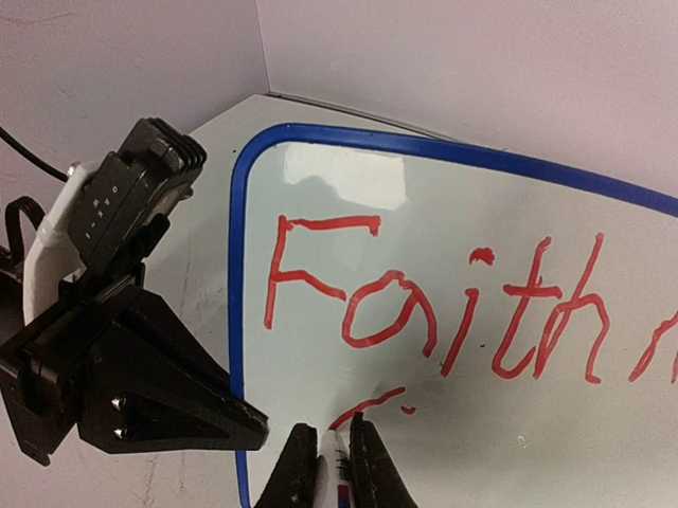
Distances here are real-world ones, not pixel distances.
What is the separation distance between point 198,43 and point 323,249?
0.56 meters

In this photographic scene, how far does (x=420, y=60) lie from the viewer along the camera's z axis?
1.490 ft

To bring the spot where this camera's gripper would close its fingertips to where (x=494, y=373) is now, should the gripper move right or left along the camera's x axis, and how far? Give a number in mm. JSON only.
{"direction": "right", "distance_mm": 53}

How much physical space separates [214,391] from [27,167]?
17.32 inches

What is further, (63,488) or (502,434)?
(63,488)

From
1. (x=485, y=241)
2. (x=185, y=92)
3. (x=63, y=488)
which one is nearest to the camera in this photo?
(x=485, y=241)

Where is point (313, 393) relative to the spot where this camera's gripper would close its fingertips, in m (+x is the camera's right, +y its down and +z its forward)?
(-0.009, 0.001, 0.039)

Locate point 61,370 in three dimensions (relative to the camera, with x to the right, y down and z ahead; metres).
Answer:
(-0.094, 0.040, 0.100)

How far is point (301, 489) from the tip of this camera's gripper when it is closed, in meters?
0.03

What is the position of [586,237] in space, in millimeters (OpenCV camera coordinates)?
(76, -5, 90)

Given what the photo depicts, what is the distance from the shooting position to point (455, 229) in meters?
0.10

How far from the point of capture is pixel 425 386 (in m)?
0.12

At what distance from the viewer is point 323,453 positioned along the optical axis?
0.08m

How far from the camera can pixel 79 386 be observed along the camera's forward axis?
114 millimetres

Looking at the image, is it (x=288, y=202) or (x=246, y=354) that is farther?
(x=246, y=354)

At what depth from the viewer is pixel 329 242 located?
0.376ft

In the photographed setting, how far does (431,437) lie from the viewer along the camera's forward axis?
123 mm

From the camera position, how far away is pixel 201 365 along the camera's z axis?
14.7 centimetres

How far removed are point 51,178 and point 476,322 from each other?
0.53 meters

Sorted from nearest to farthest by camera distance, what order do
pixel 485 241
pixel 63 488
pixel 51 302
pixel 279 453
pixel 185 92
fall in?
pixel 485 241 → pixel 51 302 → pixel 279 453 → pixel 63 488 → pixel 185 92

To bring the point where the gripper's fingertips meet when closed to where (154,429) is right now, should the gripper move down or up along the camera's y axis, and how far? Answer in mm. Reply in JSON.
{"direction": "down", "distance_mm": 27}

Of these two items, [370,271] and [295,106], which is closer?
[370,271]

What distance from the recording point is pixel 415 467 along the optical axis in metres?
0.13

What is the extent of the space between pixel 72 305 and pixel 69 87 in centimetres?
40.6

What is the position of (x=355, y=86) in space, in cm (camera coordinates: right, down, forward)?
(4.1, -27.7, 55.3)

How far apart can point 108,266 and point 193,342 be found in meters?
0.06
